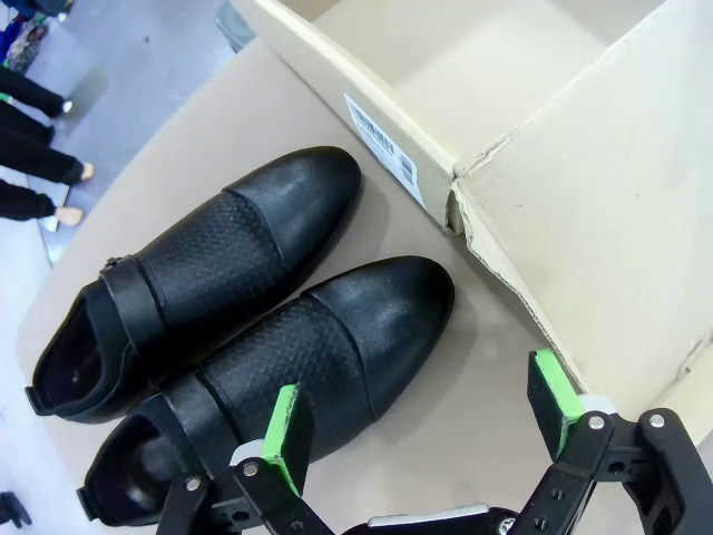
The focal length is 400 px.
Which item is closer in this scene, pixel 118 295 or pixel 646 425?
pixel 646 425

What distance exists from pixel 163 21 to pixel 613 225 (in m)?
2.153

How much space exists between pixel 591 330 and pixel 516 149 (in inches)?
3.84

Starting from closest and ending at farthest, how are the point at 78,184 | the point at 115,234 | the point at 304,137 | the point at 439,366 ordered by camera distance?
the point at 439,366 → the point at 304,137 → the point at 115,234 → the point at 78,184

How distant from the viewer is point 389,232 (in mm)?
260

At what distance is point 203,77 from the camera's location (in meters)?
1.431

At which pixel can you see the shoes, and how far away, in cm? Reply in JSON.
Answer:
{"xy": [322, 344], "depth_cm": 21.4}

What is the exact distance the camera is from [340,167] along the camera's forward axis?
9.48 inches

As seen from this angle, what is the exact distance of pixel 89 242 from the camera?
324mm

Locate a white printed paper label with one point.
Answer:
[383, 154]

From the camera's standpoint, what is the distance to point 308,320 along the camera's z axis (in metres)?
0.219

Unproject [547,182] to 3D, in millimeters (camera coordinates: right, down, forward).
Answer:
(71, -35, 139)

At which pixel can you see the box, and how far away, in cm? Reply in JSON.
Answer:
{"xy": [624, 223], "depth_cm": 15.2}

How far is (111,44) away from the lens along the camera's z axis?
164.5 cm

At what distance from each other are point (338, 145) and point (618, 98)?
18.8 centimetres

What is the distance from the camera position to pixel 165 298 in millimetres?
204

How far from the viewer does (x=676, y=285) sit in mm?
176

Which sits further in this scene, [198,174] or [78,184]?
[78,184]

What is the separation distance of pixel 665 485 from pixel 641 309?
0.455 ft

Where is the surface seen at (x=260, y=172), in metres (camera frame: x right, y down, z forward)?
(-0.062, -0.065, 0.245)
